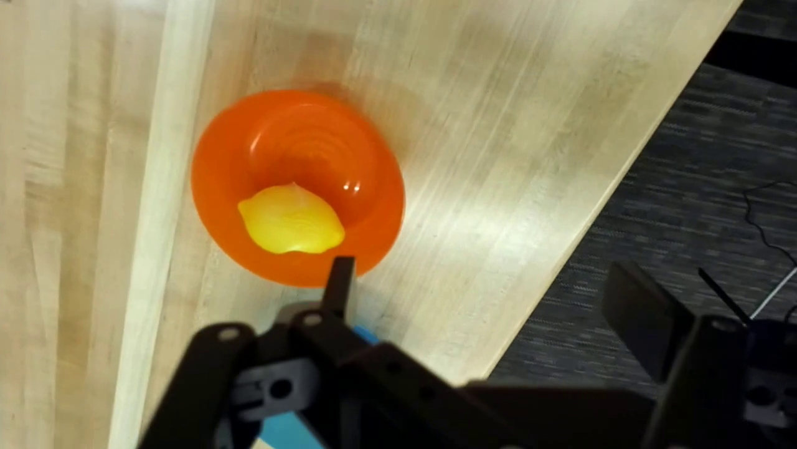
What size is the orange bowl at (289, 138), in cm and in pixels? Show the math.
Actual span ≈ 12.3 cm
Edges: (192, 188), (403, 188)
Span in the image = 403 - 192 = 211 px
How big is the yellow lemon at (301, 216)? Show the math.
Actual span ≈ 5.0 cm
Edges: (252, 239), (329, 204)
Span in the image = sqrt((329 - 252)^2 + (239 - 204)^2) = 85 px
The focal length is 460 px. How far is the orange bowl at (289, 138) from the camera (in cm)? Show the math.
Depth = focal length * actual span / span in the image = 460 * 12.3 / 211 = 26.8 cm
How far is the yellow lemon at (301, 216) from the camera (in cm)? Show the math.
Depth = focal length * actual span / span in the image = 460 * 5.0 / 85 = 27.1 cm
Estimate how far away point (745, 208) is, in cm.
136.4
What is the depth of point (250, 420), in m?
0.11
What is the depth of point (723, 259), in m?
1.44
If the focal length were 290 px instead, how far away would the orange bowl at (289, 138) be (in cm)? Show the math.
Depth = focal length * actual span / span in the image = 290 * 12.3 / 211 = 16.9 cm
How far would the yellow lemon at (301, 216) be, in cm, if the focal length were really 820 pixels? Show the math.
Depth = focal length * actual span / span in the image = 820 * 5.0 / 85 = 48.2 cm
